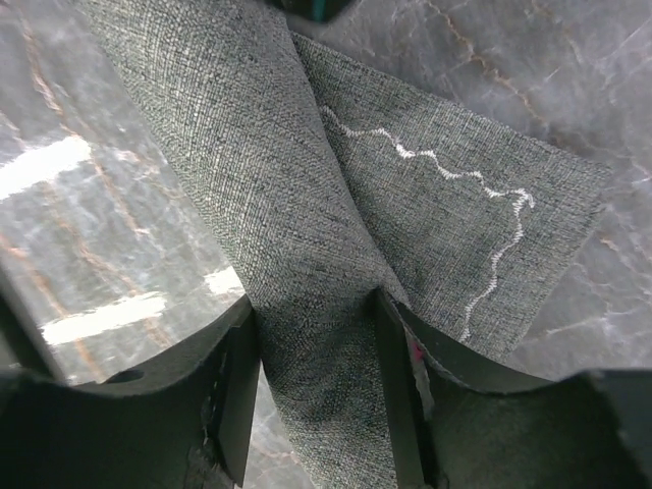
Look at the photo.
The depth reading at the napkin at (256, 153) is 11.6 centimetres.
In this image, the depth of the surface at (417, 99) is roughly 13.6 centimetres.
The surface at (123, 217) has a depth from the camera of 17.0 centimetres.
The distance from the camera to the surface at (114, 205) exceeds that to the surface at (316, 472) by 3.1 centimetres.
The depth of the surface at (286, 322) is 12.8 centimetres.
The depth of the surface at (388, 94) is 13.6 centimetres.
